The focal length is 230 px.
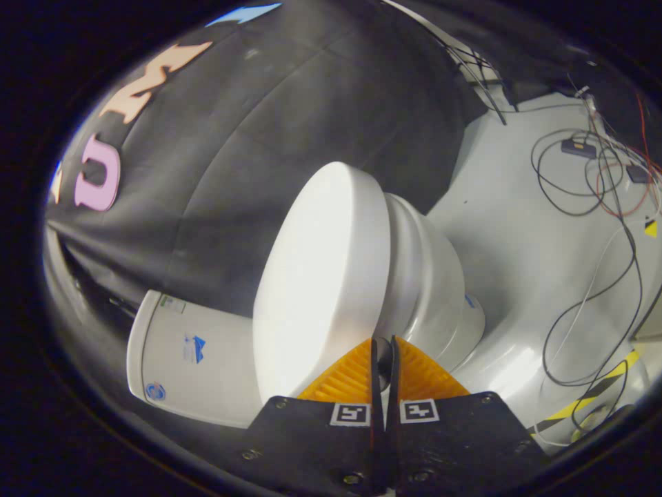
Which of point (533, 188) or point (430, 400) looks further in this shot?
point (533, 188)

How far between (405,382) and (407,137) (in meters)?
0.71

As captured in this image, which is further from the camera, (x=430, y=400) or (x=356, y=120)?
(x=356, y=120)

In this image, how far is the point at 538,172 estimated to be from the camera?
412 mm

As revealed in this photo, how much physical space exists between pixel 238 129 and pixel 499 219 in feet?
2.53

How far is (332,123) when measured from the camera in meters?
0.53

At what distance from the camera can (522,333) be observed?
315mm

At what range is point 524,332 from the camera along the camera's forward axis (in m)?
0.31

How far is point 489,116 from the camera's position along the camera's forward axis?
26.37 inches

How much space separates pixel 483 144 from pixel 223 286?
1163mm

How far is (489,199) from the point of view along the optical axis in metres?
0.55

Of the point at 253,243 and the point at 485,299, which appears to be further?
the point at 253,243

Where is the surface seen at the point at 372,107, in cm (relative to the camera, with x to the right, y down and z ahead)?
(8.7, -45.6, 51.2)

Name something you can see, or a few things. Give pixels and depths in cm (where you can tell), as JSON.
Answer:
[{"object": "white tank", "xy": [187, 352]}, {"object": "light grey floor", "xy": [527, 248], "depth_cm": 39.4}]

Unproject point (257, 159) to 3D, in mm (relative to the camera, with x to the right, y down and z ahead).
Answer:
(-212, -273, 555)

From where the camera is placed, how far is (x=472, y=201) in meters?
0.60

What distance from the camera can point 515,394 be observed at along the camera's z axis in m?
0.24

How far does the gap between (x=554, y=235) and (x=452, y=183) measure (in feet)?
1.45
